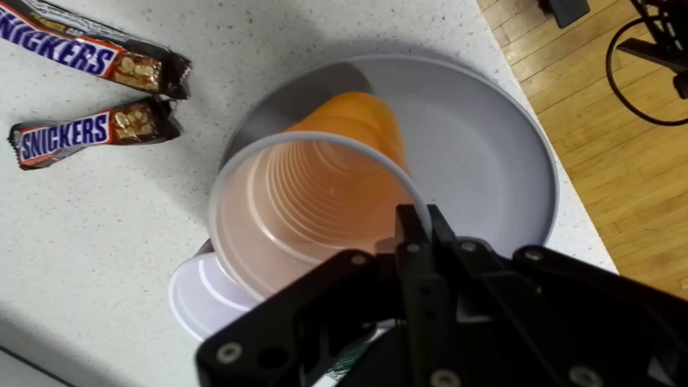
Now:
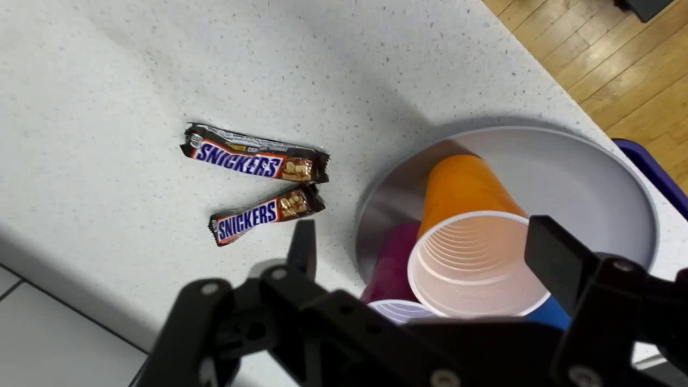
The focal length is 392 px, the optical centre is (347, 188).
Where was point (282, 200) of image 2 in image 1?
[118, 114]
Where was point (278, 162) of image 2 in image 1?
[110, 55]
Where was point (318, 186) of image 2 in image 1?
[173, 104]
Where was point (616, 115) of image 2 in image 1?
hidden
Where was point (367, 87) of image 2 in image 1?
out of view
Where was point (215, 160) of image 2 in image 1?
[7, 34]
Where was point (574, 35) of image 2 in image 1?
[498, 28]
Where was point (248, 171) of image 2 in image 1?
[62, 60]
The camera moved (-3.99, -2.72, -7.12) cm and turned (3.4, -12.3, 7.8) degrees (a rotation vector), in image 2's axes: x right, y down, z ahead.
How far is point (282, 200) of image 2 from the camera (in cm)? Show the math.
Match in image 1: (118, 114)
Lens distortion: small
Without the rotation = (118, 114) rotated by (-3.4, 12.3, -7.8) degrees = (215, 167)
Shift in x = 215 - 282 = -67 px
Pixels from centre = 215 - 347 = -132 px
Depth = (focal length * move right - pixels from centre * move ahead) / shift = (392 * (-3.99) - (-132) * (-7.12)) / (-67) = (-1564.08 - 939.84) / (-67) = -2503.92 / (-67) = 37.4 cm
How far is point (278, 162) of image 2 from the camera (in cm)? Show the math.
Match in image 1: (110, 55)
Lens distortion: small
Without the rotation = (110, 55) rotated by (-3.4, 12.3, -7.8) degrees = (203, 116)
Shift in x = 203 - 278 = -75 px
Pixels from centre = 203 - 347 = -144 px
Depth = (focal length * move right - pixels from centre * move ahead) / shift = (392 * (-3.99) - (-144) * (-7.12)) / (-75) = (-1564.08 - 1025.28) / (-75) = -2589.36 / (-75) = 34.5 cm
